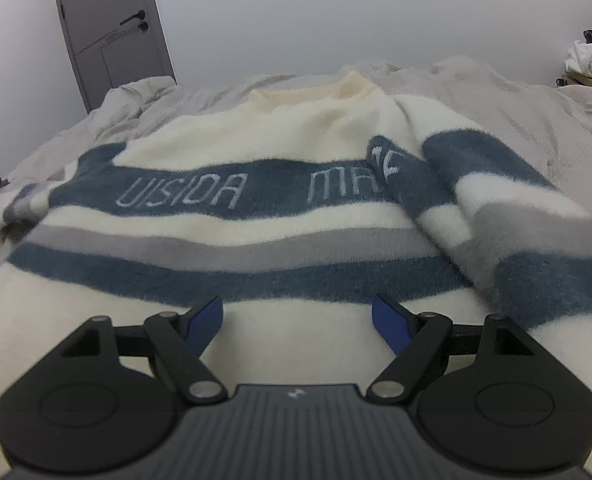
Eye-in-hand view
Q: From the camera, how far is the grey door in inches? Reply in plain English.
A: 44.5 inches.
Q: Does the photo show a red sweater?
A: No.
